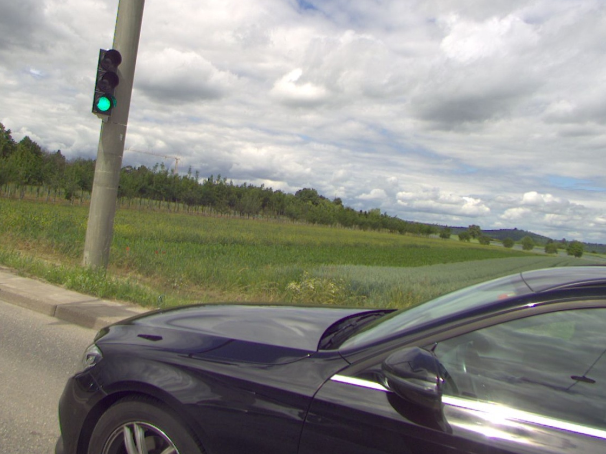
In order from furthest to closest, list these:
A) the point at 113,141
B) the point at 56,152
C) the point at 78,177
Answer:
the point at 56,152
the point at 78,177
the point at 113,141

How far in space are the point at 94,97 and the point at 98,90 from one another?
0.33 ft

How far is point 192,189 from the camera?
7349 cm

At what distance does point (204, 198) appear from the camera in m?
72.6

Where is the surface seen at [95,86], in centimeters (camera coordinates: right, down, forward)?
(-276, -181, 671)

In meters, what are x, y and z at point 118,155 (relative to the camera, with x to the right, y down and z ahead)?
(-2.59, -0.96, 7.16)

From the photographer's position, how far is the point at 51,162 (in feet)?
184

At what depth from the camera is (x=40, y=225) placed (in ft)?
63.6

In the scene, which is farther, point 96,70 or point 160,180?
point 160,180

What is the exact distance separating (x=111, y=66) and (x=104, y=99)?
1.48ft

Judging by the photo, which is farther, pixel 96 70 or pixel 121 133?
pixel 121 133

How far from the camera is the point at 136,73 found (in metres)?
7.30

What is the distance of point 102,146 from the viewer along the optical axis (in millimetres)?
7076

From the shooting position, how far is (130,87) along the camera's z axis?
7157 millimetres

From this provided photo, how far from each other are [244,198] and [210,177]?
603 centimetres

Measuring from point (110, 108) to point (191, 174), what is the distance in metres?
68.7

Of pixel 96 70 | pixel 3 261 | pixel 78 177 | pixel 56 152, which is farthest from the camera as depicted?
pixel 56 152

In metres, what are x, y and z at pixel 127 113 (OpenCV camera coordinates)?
(-2.49, -1.54, 7.22)

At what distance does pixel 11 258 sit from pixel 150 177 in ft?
200

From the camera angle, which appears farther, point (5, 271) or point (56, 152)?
point (56, 152)

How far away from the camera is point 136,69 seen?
7.31 m

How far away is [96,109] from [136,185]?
55.6 meters

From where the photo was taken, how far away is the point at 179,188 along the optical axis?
68.7m
